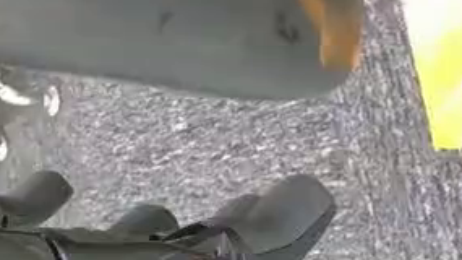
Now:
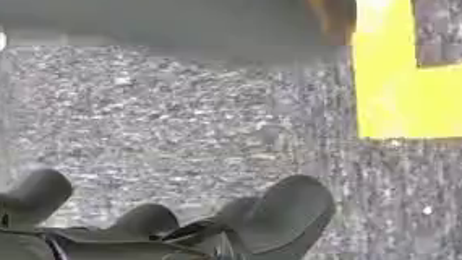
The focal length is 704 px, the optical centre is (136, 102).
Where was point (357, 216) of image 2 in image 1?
[443, 234]
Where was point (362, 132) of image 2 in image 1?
[437, 143]
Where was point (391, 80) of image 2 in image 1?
[460, 84]
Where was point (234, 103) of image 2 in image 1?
[296, 133]
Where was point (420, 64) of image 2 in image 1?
out of view
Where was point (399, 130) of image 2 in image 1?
out of view
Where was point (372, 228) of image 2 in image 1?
out of view
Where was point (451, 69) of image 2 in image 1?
out of view
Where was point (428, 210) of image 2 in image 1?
out of view
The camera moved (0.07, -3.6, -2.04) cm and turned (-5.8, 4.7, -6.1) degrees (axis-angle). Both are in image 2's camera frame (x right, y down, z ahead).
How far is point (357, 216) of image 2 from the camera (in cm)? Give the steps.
Match in image 1: (443, 234)
Lens distortion: small
With the camera's turn undone = (443, 234) rotated by (5.8, -4.7, 6.1) degrees = (361, 186)
Disparity in y = 186 − 216 = -30 px
Pixels from centre = 186 − 102 = 84 px
Depth = (focal length × move down − pixels from centre × move ahead) / disparity = (704 × (-3.6) − 84 × (-2.04)) / (-30) = (-2534.4 − (-171.36)) / (-30) = -2363.04 / (-30) = 78.8 cm
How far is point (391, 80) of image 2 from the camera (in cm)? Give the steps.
Match in image 1: (460, 84)
Lens distortion: small
With the camera's turn undone = (460, 84) rotated by (5.8, -4.7, 6.1) degrees = (398, 45)
Disparity in y = 45 − 80 = -35 px
Pixels from centre = 45 − 102 = -57 px
Depth = (focal length × move down − pixels from centre × move ahead) / disparity = (704 × (-3.6) − (-57) × (-2.04)) / (-35) = (-2534.4 − 116.28) / (-35) = -2650.68 / (-35) = 75.7 cm
